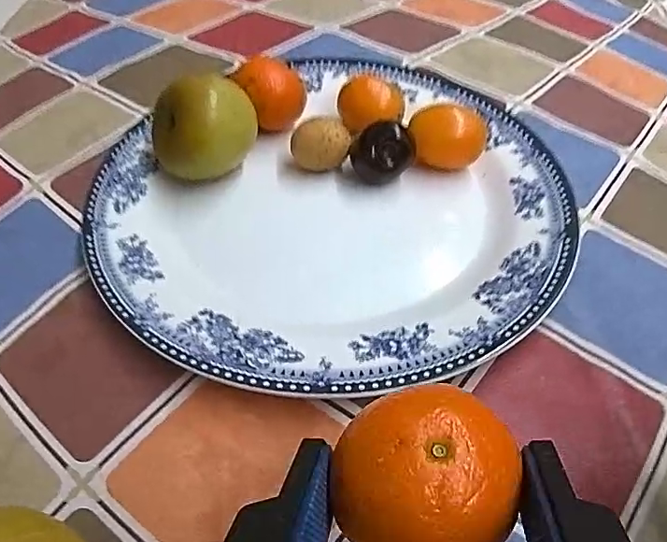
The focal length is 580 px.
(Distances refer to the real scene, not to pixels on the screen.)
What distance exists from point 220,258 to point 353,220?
0.192ft

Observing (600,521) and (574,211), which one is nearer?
(600,521)

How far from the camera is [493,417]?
0.355 ft

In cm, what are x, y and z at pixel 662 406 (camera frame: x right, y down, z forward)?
(12.2, 5.0, 18.6)

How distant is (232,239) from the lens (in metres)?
0.235

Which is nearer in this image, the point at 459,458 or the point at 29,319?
the point at 459,458

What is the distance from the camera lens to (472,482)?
0.097 m

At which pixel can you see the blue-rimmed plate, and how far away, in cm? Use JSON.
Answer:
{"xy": [331, 372], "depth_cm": 18.2}

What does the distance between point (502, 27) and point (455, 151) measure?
0.218m

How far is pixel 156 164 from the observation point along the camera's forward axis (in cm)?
26.0

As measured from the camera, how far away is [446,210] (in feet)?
0.822

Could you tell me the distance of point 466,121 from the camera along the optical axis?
25.7 cm

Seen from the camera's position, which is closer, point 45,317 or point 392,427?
point 392,427

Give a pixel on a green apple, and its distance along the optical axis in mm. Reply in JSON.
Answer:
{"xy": [205, 126], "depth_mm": 233}

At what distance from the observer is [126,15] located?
1.355 feet

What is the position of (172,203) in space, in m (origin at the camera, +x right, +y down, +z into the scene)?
(-0.072, -0.030, 0.246)

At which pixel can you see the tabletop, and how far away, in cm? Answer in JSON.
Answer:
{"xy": [619, 255], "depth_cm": 23.9}

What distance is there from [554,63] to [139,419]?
0.354 m

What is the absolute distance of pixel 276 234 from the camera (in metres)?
0.238

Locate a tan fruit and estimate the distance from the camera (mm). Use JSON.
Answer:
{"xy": [320, 141], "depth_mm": 253}

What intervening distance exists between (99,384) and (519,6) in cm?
44.6
